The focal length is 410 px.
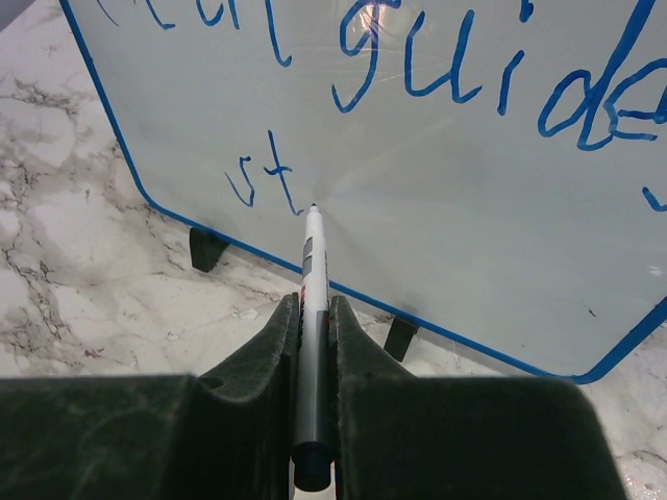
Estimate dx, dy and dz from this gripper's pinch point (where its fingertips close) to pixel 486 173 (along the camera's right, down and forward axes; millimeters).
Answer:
(61, -49, 1)

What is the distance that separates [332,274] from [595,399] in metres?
0.16

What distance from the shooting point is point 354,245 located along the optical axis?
21.2 centimetres

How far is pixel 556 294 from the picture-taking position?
0.561 feet

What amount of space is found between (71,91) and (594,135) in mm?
441

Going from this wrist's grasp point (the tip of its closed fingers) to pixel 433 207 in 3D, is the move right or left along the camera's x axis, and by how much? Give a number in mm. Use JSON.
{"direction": "right", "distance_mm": 46}

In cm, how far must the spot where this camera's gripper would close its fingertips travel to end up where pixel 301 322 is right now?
2.0

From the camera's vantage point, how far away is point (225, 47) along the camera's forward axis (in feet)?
0.55

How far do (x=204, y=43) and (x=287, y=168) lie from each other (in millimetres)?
63

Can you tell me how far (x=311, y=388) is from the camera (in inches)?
3.97

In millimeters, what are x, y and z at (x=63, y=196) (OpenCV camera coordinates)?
(-227, -47, 335)

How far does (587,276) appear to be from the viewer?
15.8 cm

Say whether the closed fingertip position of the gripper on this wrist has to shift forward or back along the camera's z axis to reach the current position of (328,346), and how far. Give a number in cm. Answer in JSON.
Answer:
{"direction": "back", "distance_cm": 3.4}

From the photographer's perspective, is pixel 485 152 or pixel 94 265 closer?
pixel 485 152

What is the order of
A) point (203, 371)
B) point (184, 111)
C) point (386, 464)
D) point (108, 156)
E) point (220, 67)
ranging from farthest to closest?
point (108, 156) > point (203, 371) > point (184, 111) > point (220, 67) > point (386, 464)

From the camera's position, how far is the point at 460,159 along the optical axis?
0.497 feet

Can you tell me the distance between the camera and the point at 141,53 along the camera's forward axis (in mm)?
194

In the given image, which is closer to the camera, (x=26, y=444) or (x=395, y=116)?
(x=26, y=444)

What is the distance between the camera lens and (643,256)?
14.2 centimetres

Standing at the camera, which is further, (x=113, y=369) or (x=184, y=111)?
(x=113, y=369)

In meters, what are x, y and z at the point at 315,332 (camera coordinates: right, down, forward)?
(-0.006, 0.023, 0.121)

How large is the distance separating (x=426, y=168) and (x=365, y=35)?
0.05 meters

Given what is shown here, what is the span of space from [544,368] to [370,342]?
0.469ft

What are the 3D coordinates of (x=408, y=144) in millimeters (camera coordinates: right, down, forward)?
(28, -42, 158)

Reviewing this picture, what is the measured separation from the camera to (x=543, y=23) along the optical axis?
0.369ft

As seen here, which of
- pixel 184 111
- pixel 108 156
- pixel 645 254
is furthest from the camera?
pixel 108 156

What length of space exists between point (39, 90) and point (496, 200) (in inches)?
17.68
